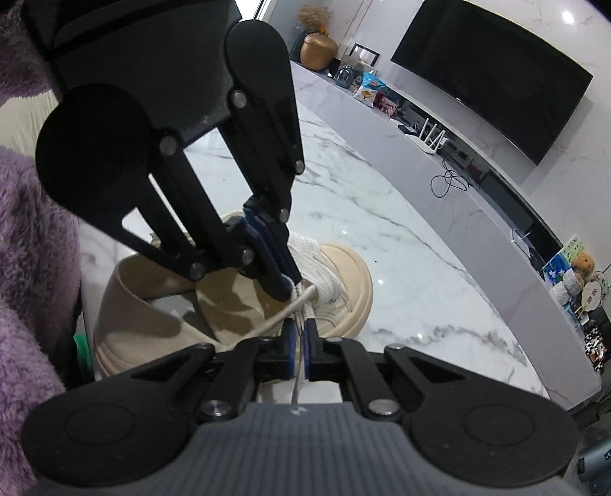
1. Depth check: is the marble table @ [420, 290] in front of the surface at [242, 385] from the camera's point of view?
No.
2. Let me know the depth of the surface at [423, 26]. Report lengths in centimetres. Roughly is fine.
131
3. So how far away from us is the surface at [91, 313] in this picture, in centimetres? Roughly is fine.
19
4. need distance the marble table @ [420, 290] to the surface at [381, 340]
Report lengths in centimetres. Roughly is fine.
13
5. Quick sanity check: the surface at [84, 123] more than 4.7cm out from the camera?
Yes.
